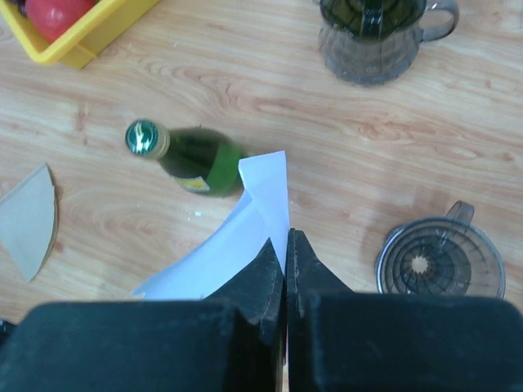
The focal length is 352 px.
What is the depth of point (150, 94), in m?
0.448
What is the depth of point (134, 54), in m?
0.456
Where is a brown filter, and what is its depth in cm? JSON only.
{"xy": [26, 215], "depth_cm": 46.3}
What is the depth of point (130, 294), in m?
0.434
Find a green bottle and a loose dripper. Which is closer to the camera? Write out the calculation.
Green bottle: pixel (192, 162), depth ≈ 29.1 cm
Loose dripper: pixel (439, 261), depth ≈ 35.5 cm
Comparison: 29.1 < 35.5
Answer: green bottle
